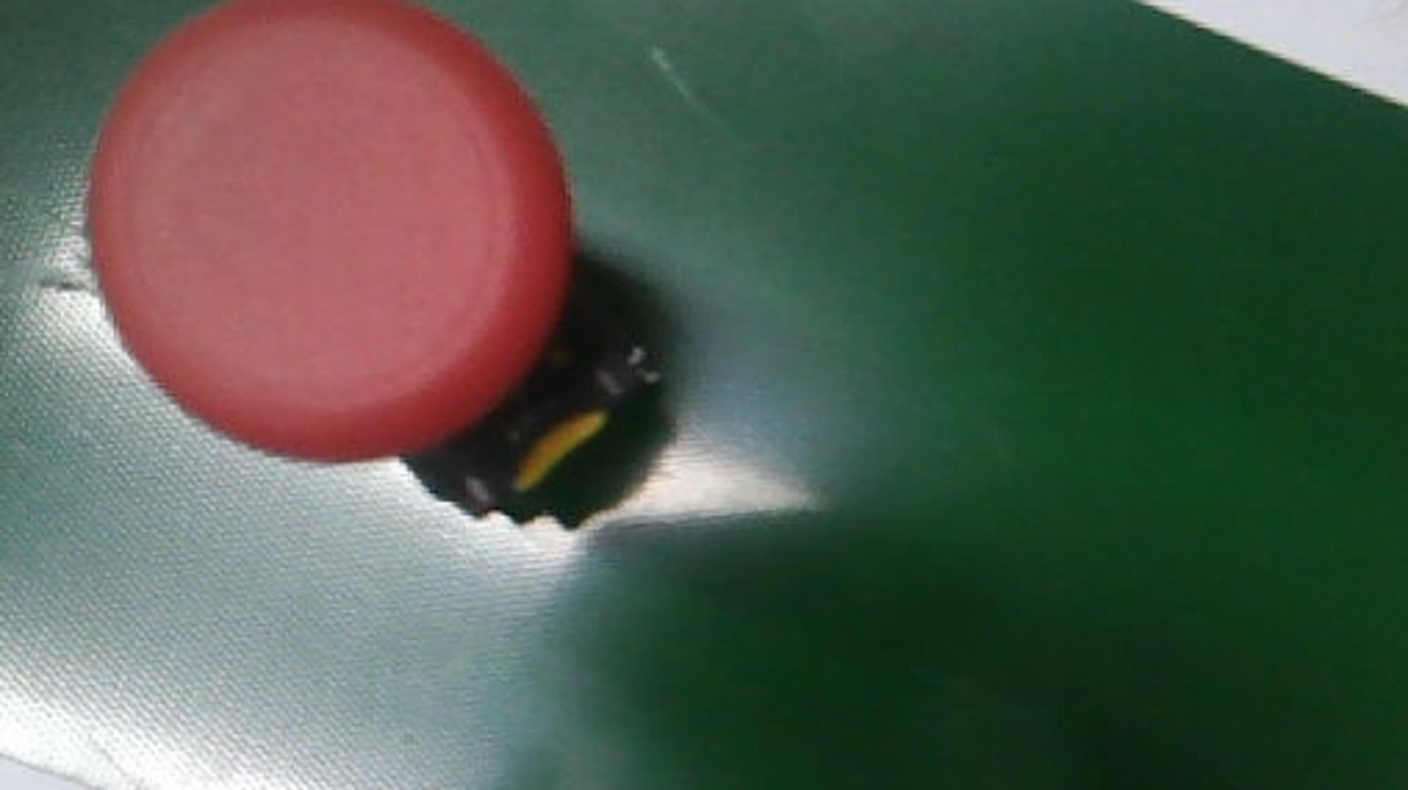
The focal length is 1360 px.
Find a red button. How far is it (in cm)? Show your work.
Location: (331, 225)
Edge pixels: (90, 223), (569, 223)
Size in the image = 569 − 90 = 479 px
True size ≈ 3.4 cm
Depth = focal length × true size ÷ size in the image = 1360 × 3.4 ÷ 479 = 9.7 cm
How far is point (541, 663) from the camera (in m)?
0.180
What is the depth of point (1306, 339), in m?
0.186
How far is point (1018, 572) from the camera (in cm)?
18.4
